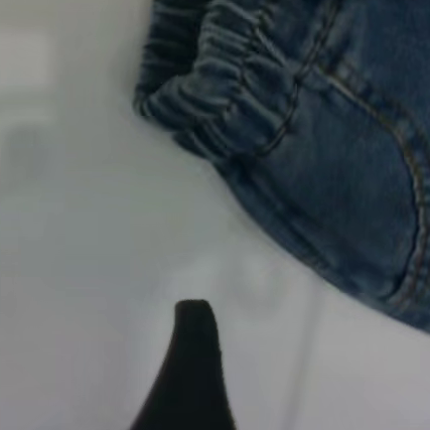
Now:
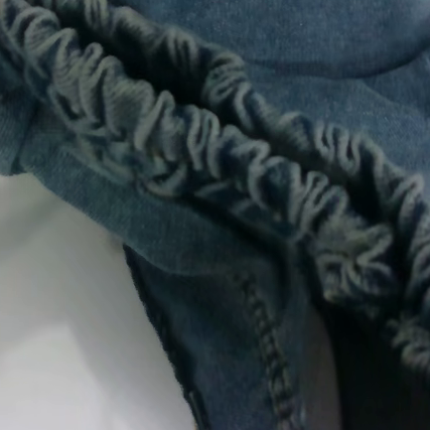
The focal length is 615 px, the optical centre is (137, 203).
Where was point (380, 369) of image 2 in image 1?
on the gripper
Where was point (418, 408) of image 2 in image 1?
on the gripper
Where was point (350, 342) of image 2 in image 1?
on the gripper
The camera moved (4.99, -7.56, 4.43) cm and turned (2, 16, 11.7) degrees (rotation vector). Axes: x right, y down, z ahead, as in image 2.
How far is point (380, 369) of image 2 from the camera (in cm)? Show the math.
Match in image 1: it moves with the camera, so can't triangulate
Estimated depth ≈ 10.0 cm
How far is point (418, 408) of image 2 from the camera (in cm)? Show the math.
Match in image 1: it moves with the camera, so can't triangulate
Estimated depth ≈ 9.1 cm
